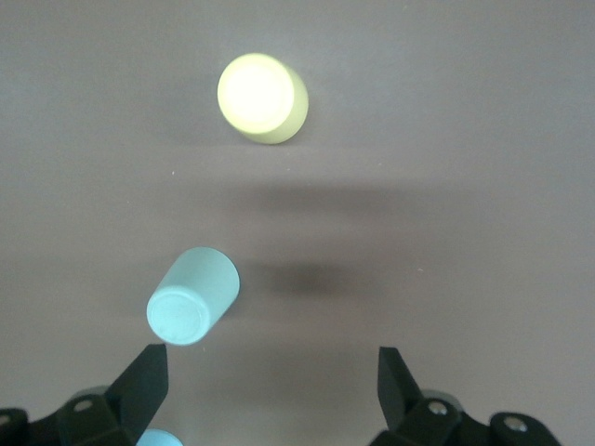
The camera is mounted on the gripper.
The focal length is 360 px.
[request] Give the depth of the spot at [36, 289] relative to the camera. In cm, please.
[reply] approx. 39.4 cm
[request] Are the camera and the spot at [192, 246] separated by more than 84 cm? True or false?
[reply] false
[request] Distance between the spot at [192, 246] and the spot at [152, 206] please
In cm, please.
[reply] approx. 5.8 cm
